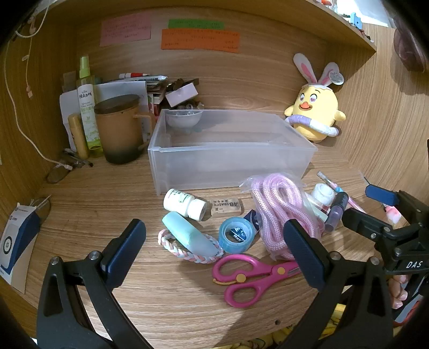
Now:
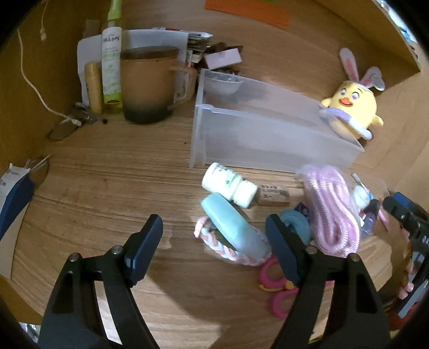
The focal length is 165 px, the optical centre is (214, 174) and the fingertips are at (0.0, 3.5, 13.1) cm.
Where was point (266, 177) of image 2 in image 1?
[222, 193]
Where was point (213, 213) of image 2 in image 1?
[171, 226]
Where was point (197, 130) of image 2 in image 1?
[154, 166]
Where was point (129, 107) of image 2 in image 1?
[107, 151]
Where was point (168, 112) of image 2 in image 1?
[140, 152]
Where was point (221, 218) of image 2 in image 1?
[177, 230]
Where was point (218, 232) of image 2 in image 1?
[177, 241]
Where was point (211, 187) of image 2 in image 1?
[169, 207]
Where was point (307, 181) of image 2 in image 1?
[251, 191]
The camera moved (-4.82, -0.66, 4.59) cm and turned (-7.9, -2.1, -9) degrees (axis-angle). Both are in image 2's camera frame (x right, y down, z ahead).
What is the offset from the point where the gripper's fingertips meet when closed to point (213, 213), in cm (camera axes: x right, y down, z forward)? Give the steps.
In image 1: (171, 226)
Lens distortion: too large to triangulate
Estimated depth ~ 13.8 cm
Right of the camera = (x - centre x) * depth / focal length = (213 - 214) * 13.8 / 165 = -0.1 cm
Down from the camera = (y - centre y) * depth / focal length = (213 - 174) * 13.8 / 165 = 3.3 cm
From the fingertips = (right, down, depth) - fingertips = (-0.1, 3.3, 13.8) - (0.0, 3.5, 13.1) = (-0.1, -0.2, 0.7) cm
Is that point where the fingertips would close? maybe
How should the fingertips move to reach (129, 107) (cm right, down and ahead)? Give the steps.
In image 1: (107, 151)
Lens distortion: too large to triangulate
Estimated depth ~ 21.0 cm
Right of the camera ~ -12.8 cm
Down from the camera ~ -10.1 cm
From the fingertips = (right, down, depth) - fingertips = (-12.8, -10.1, 21.0) - (0.0, 3.5, 13.1) = (-12.8, -13.6, 7.9) cm
Is that point where the fingertips would close? no
